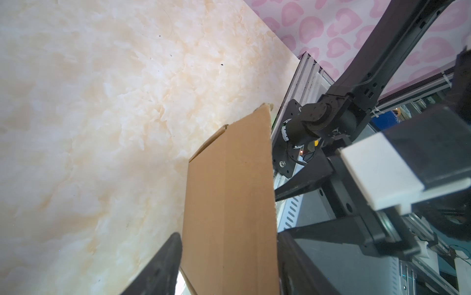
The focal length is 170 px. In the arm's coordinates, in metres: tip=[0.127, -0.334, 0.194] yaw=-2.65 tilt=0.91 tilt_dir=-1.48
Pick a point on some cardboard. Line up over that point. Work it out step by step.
Cardboard: pixel (229, 262)
Spot straight below the gripper: (176, 221)
Error right in the picture ≈ 0.011 m
Error up in the picture ≈ -0.016 m
Picture right, in the arm's axes = (cos(yaw), sin(yaw)) = (cos(-2.65), sin(-2.65)) = (-0.882, -0.472)
Picture up, in the arm's axes = (-sin(yaw), cos(yaw)) = (0.472, -0.882)
Move = error right × picture right + error up × picture up = 0.011 × (-0.882, -0.472) + (-0.016) × (0.472, -0.882) = (-0.017, 0.009) m
Target = tip + move = (0.127, -0.334) + (-0.017, 0.009) = (0.110, -0.325) m
Distance to move = √((-0.017)² + 0.009²) = 0.019 m
Lined up before the move (within 0.02 m)? 0.019 < 0.02, so yes
